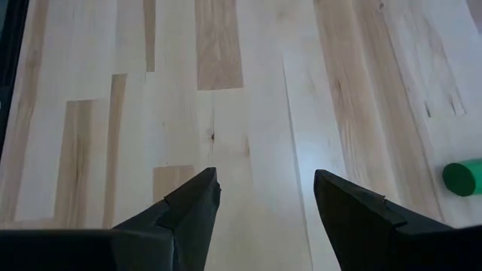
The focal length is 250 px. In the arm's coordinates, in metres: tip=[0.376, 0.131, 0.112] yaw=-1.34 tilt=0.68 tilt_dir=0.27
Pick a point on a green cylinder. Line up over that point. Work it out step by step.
Green cylinder: pixel (462, 173)
Going straight down, the gripper lands at: (261, 199)
Offset right in the picture ≈ 0.170 m
Offset up in the picture ≈ 0.021 m
Picture right, in the arm's axes = (cos(yaw), sin(yaw)) = (cos(-1.34), sin(-1.34)) = (0.229, -0.973)
Picture up, in the arm's axes = (-sin(yaw), cos(yaw)) = (0.973, 0.229)
Move = offset right × picture right + offset up × picture up = 0.170 × (0.229, -0.973) + 0.021 × (0.973, 0.229) = (0.059, -0.161) m
Target = tip + move = (0.376, 0.131) + (0.059, -0.161) = (0.435, -0.030) m
Distance to move = √(0.059² + (-0.161)²) = 0.171 m
Lined up already (within 0.02 m)? 0.171 ≥ 0.02, so no
